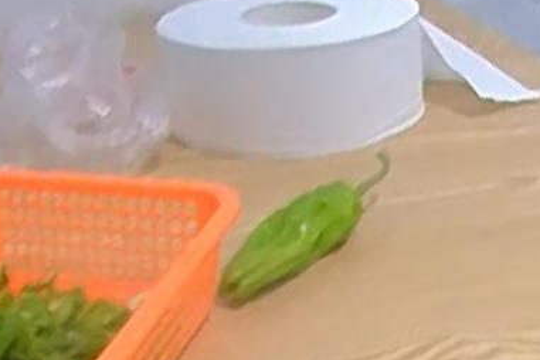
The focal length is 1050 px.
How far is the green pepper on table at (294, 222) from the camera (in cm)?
66.7
